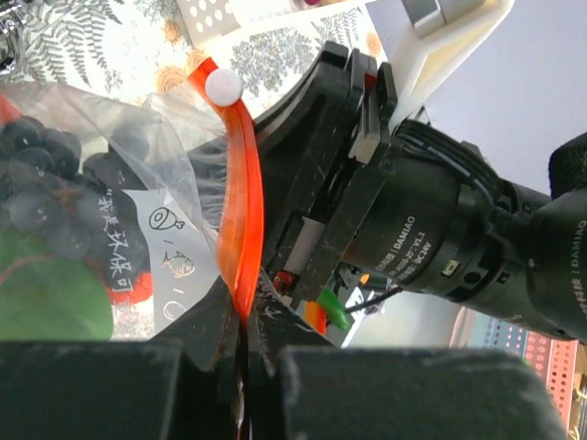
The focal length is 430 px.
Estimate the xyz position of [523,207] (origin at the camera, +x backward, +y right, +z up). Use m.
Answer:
(-0.176, 0.088, 0.005)

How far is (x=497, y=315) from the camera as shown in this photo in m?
0.184

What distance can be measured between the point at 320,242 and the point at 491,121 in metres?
0.651

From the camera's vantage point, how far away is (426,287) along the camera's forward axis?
0.178m

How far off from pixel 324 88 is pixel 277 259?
0.067 m

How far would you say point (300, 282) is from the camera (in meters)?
0.173

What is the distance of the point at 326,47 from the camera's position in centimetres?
17.1

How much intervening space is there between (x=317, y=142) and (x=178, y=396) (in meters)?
0.118

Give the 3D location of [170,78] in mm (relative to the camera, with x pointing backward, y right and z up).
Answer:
(-394, -116, 132)

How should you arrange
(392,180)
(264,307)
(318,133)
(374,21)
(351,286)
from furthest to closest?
1. (374,21)
2. (351,286)
3. (392,180)
4. (318,133)
5. (264,307)

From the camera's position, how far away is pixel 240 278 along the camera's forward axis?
0.367 ft

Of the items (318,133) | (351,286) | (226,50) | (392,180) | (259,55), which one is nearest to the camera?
(318,133)

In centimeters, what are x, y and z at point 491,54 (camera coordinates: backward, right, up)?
(-64.7, 28.2, 23.8)

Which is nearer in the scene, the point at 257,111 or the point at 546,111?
the point at 257,111

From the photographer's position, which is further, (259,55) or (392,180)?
(259,55)

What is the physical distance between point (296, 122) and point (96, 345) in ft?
0.400

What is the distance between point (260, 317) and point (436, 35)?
0.335 feet

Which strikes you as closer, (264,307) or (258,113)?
(264,307)

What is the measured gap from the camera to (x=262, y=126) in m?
0.186

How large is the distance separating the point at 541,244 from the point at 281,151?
0.316ft

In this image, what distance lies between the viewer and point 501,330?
0.805 m

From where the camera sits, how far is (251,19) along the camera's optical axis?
467mm

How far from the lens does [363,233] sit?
168mm
